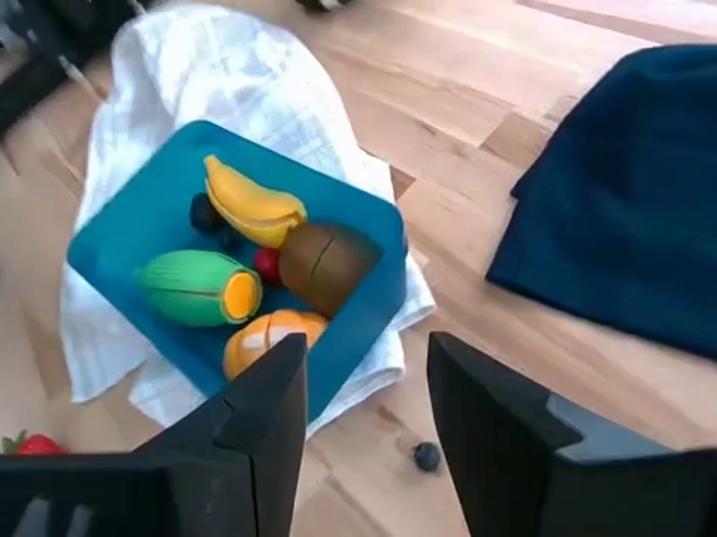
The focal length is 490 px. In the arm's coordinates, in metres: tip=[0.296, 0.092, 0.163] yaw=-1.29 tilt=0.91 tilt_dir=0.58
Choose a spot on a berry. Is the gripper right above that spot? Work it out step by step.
Berry: pixel (427, 457)
Where the gripper would land: (467, 455)
Error right in the image ≈ -0.019 m
Error up in the image ≈ -0.002 m
Image right, in the arm's axes = (cos(yaw), sin(yaw)) = (cos(-1.29), sin(-1.29)) = (0.277, -0.961)
Image up, in the arm's axes = (-sin(yaw), cos(yaw)) = (0.961, 0.277)
Move = error right * image right + error up * image up = -0.019 * (0.277, -0.961) + (-0.002) * (0.961, 0.277) = (-0.007, 0.018) m
New position = tip + move = (0.296, 0.092) + (-0.007, 0.018) = (0.289, 0.110) m
Length of the move = sqrt((-0.007)^2 + 0.018^2) = 0.019 m
Lined up (within 0.02 m)? 0.019 < 0.02, so yes
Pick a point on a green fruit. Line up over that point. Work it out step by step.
Green fruit: pixel (196, 287)
Where the gripper would land: (467, 455)
Error right in the image ≈ -0.135 m
Error up in the image ≈ 0.089 m
Image right, in the arm's axes = (cos(yaw), sin(yaw)) = (cos(-1.29), sin(-1.29)) = (0.277, -0.961)
Image up, in the arm's axes = (-sin(yaw), cos(yaw)) = (0.961, 0.277)
Move = error right * image right + error up * image up = -0.135 * (0.277, -0.961) + 0.089 * (0.961, 0.277) = (0.048, 0.154) m
New position = tip + move = (0.296, 0.092) + (0.048, 0.154) = (0.344, 0.246) m
Length of the move = sqrt(0.048^2 + 0.154^2) = 0.161 m
Lined up before the move (within 0.02 m)? 0.161 >= 0.02, so no
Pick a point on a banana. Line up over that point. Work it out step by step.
Banana: pixel (250, 202)
Where the gripper would land: (467, 455)
Error right in the image ≈ -0.111 m
Error up in the image ≈ 0.153 m
Image right, in the arm's axes = (cos(yaw), sin(yaw)) = (cos(-1.29), sin(-1.29)) = (0.277, -0.961)
Image up, in the arm's axes = (-sin(yaw), cos(yaw)) = (0.961, 0.277)
Move = error right * image right + error up * image up = -0.111 * (0.277, -0.961) + 0.153 * (0.961, 0.277) = (0.116, 0.149) m
New position = tip + move = (0.296, 0.092) + (0.116, 0.149) = (0.412, 0.241) m
Length of the move = sqrt(0.116^2 + 0.149^2) = 0.189 m
Lined up before the move (within 0.02 m)? 0.189 >= 0.02, so no
